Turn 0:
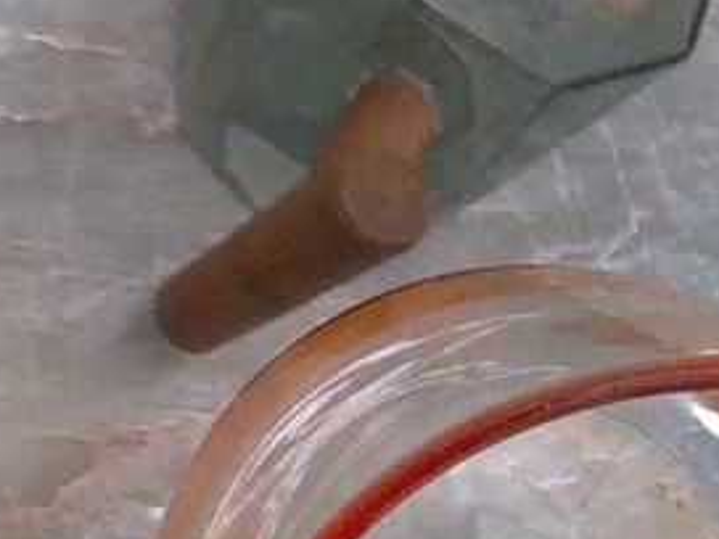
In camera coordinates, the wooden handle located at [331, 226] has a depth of 0.170m.
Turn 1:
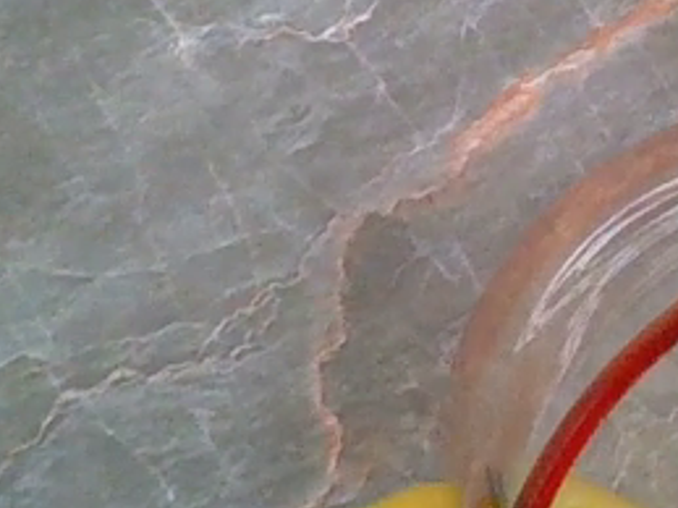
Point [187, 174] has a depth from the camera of 0.180m.
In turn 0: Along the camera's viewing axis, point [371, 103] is 0.195m out.
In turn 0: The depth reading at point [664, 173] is 0.327m.
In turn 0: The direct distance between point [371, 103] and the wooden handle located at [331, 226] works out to 0.035m.
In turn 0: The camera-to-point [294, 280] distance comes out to 0.184m.
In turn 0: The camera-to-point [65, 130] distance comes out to 0.248m.
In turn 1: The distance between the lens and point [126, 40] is 0.180m.
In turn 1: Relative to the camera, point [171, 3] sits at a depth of 0.180m.
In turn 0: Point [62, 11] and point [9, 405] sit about 0.100m from each other.
